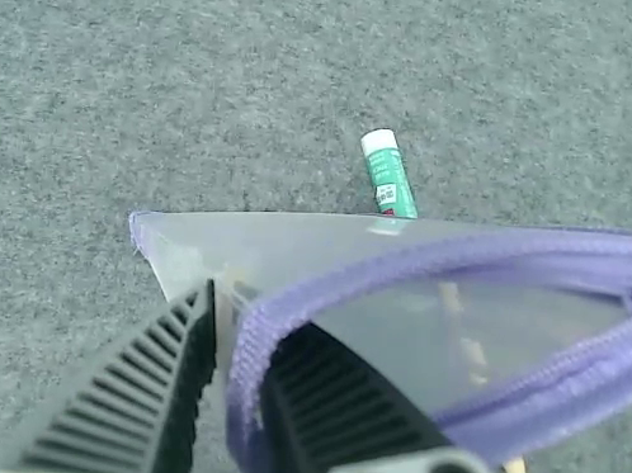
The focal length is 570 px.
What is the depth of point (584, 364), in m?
0.121
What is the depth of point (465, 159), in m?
0.361
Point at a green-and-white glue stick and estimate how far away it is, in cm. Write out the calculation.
Pixel: (380, 145)
Endpoints: (373, 180), (404, 171)
Size in the image = √((404 − 373)² + (180 − 171)²) = 32 px
True size ≈ 1.9 cm
Depth = focal length × true size / size in the image = 570 × 1.9 / 32 = 33.8 cm
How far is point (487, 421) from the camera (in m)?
0.117
